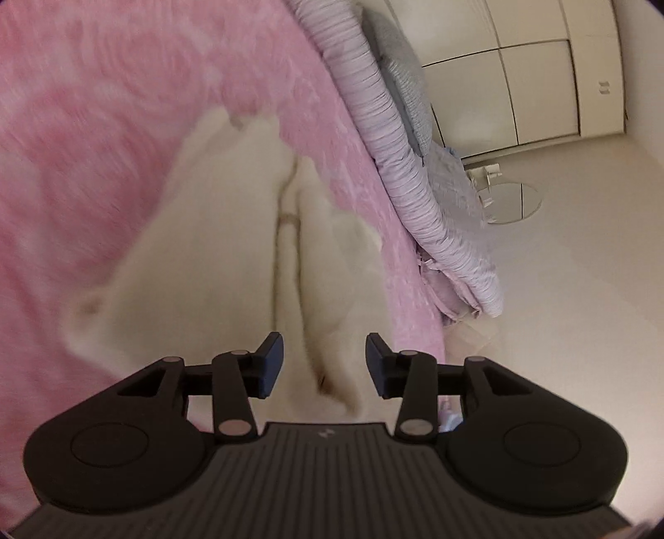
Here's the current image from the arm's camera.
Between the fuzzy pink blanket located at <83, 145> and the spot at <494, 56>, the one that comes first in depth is the fuzzy pink blanket located at <83, 145>.
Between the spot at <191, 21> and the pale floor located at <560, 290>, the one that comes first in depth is the spot at <191, 21>.
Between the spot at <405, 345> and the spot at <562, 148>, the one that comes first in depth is the spot at <405, 345>.
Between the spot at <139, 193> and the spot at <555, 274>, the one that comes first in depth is the spot at <139, 193>.
